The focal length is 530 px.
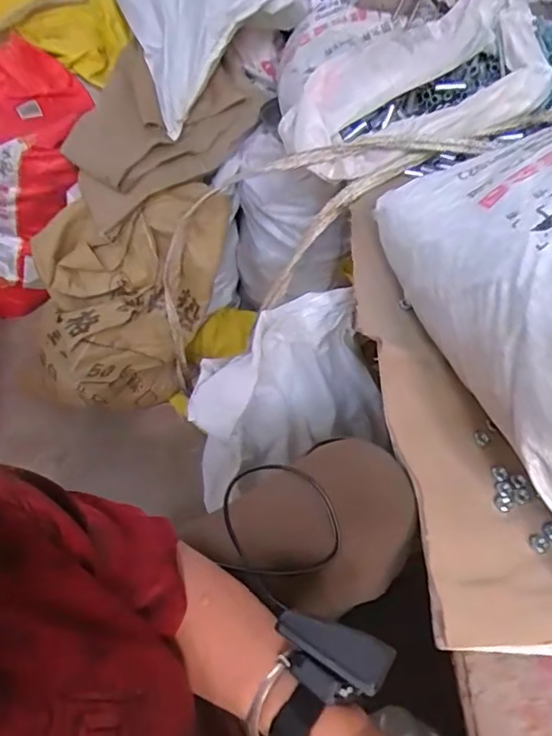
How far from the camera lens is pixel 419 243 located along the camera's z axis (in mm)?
539

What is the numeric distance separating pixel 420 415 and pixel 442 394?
0.029 meters

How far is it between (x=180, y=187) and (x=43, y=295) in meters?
0.438

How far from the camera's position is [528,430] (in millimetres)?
395

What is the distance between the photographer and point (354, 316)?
30.34 inches

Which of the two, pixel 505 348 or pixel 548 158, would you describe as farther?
pixel 548 158

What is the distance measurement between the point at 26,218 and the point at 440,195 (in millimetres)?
794

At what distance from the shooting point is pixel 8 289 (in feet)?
3.764

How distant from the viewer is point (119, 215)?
0.894m

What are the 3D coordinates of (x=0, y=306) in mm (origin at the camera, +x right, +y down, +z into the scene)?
(-612, -137, 1165)

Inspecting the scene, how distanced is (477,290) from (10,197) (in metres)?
0.876

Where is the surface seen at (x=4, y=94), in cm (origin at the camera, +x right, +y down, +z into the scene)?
(-48.2, -48.4, 95.0)

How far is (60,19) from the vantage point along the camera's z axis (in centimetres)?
100.4

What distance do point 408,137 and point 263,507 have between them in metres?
0.541

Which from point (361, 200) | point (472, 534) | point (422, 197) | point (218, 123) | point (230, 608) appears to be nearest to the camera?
point (230, 608)

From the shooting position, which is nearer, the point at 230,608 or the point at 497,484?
the point at 230,608

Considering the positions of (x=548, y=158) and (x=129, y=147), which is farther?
(x=129, y=147)

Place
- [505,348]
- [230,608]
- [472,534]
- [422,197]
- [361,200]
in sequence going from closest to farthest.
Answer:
1. [230,608]
2. [505,348]
3. [472,534]
4. [422,197]
5. [361,200]

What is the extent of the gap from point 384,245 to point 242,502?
0.332 meters

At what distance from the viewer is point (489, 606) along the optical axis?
41.7 cm

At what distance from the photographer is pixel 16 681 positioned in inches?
8.56

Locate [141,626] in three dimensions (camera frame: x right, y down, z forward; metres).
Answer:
(-0.082, 0.157, 0.313)

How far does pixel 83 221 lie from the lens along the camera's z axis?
910 mm
